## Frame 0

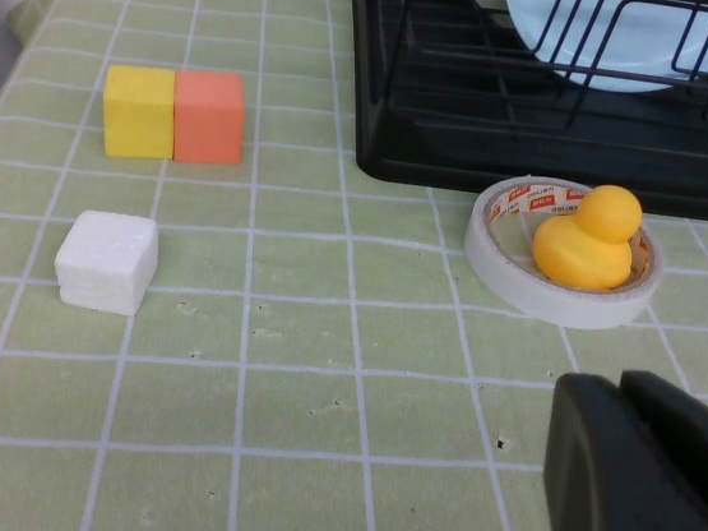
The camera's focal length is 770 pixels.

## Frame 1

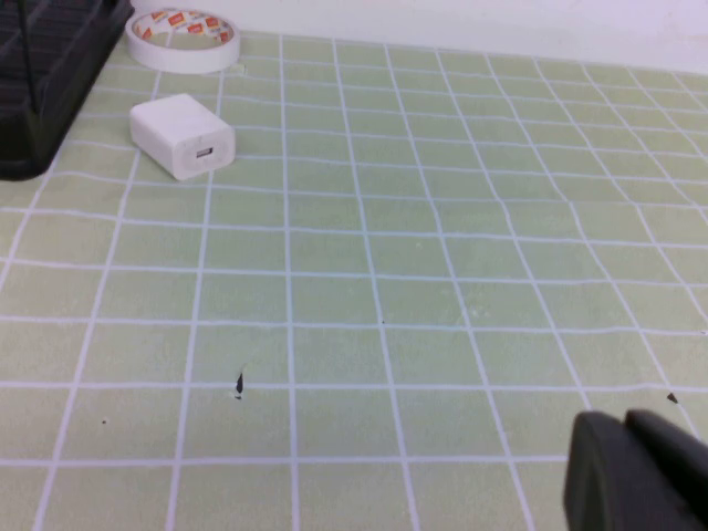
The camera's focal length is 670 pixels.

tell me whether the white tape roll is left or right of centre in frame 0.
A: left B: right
B: right
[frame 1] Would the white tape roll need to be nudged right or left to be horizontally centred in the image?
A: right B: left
A: right
